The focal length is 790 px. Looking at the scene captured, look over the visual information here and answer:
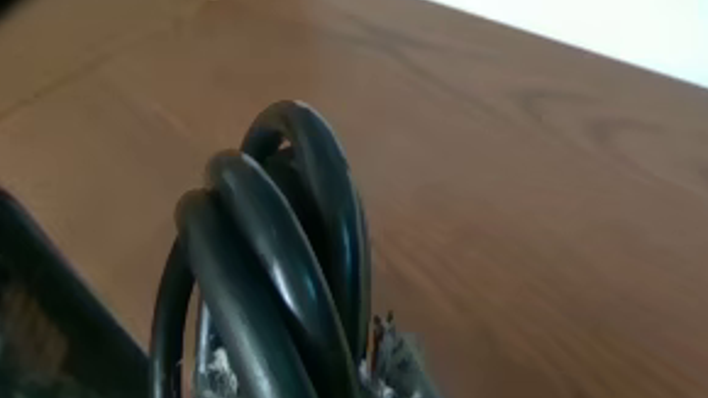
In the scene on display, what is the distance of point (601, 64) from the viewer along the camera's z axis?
82.1cm

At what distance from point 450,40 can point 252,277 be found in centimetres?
86.6

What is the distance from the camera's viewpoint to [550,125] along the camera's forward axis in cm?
76.6

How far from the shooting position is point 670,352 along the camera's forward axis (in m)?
0.556

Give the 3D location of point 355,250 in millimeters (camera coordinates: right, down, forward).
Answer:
(0, 6, 95)

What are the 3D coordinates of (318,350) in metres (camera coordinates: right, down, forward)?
(-0.004, 0.015, 0.082)

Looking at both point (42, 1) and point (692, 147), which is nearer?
point (692, 147)

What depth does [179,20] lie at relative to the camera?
111.1cm

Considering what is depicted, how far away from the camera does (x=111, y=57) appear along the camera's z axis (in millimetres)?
1068

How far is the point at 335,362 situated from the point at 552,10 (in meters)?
0.826

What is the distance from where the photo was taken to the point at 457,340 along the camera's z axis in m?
0.598

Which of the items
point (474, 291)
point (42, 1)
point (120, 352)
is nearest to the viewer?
point (120, 352)

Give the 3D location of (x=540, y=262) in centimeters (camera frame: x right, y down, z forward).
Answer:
(14.5, 4.9, 63.9)

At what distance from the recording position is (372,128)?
0.820 m

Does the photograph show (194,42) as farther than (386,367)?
Yes

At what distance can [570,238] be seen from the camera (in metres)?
0.652

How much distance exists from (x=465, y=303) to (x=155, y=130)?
0.450m

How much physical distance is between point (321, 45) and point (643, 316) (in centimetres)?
53.5

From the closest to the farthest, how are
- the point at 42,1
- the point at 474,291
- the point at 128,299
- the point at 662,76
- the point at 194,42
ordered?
the point at 474,291, the point at 128,299, the point at 662,76, the point at 42,1, the point at 194,42

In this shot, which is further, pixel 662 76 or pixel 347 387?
pixel 662 76

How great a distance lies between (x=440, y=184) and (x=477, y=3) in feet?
0.989

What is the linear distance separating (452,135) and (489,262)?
0.176m

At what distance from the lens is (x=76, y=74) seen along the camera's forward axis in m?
1.052
